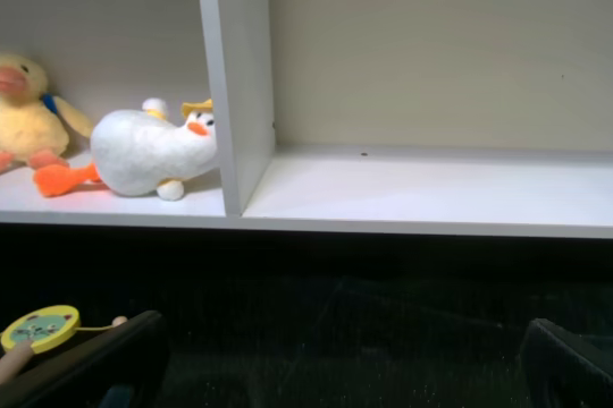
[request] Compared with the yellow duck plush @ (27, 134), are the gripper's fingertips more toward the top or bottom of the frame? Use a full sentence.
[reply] The gripper's fingertips are closer to the bottom edge than the yellow duck plush @ (27, 134).
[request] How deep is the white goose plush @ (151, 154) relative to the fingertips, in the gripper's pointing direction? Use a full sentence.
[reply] The approach depth from the fingertips to the white goose plush @ (151, 154) is about 22.5 centimetres.
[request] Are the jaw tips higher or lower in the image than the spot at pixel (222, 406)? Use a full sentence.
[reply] In the image, the jaw tips appear higher than the spot at pixel (222, 406).
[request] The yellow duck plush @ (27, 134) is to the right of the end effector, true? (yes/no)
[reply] no
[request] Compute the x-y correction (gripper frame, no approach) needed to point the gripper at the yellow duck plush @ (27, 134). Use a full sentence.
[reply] The alignment correction needed for the yellow duck plush @ (27, 134) in the gripper's frame is 32.4 centimetres to the left and 3.7 centimetres down.
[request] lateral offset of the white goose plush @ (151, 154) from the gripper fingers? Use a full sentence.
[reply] Compared with the fingertips, the white goose plush @ (151, 154) sits off to the side by 17.1 centimetres to the left.
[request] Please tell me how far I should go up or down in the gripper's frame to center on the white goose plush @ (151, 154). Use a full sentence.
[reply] The up/down move of the end effector in its own frame that lines it up with the white goose plush @ (151, 154) is 3.7 centimetres down.
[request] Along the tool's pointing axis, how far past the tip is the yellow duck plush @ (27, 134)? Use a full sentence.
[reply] The axial distance from the jaws to the yellow duck plush @ (27, 134) is 28.1 centimetres.
